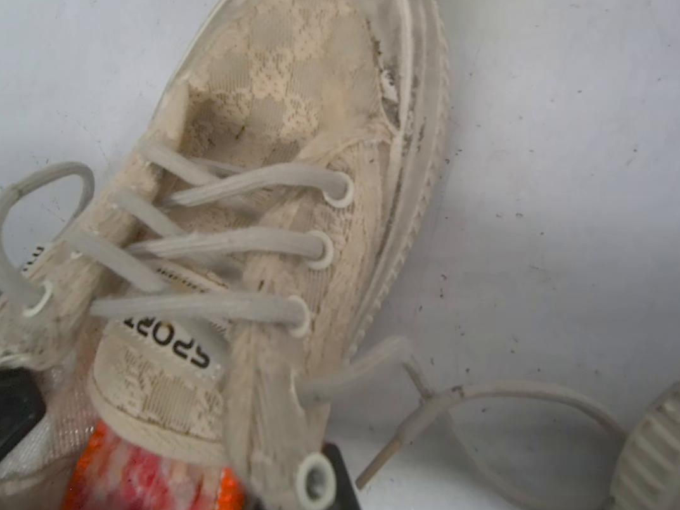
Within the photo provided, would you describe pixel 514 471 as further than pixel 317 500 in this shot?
Yes

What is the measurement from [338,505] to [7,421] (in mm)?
90

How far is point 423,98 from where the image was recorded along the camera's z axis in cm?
12.4

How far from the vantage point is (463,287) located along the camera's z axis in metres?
0.160

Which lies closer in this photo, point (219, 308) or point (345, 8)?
point (219, 308)

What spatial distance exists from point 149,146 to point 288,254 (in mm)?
57

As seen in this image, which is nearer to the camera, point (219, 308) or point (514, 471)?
point (219, 308)

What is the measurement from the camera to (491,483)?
15.0 cm

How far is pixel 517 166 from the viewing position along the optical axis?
0.530 ft

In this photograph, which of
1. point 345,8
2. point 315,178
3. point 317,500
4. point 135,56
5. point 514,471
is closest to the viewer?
point 317,500

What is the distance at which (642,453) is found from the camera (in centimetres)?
12.6

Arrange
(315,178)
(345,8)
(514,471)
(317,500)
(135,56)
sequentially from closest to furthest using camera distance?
(317,500) < (315,178) < (345,8) < (514,471) < (135,56)

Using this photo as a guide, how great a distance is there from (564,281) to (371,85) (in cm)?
9.2

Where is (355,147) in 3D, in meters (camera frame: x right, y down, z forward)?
(0.004, -0.027, 0.113)

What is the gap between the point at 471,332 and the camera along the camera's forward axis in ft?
0.517

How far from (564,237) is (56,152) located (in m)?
0.236

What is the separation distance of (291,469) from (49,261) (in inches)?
3.32

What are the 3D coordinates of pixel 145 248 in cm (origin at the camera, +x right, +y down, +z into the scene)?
(-5.3, -0.2, 11.1)

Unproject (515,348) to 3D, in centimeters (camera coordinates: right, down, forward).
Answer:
(5.9, 2.9, 15.4)

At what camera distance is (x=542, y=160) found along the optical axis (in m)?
0.160

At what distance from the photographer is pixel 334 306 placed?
0.102 m

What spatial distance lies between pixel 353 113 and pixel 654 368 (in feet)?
0.399

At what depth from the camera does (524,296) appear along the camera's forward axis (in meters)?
0.156
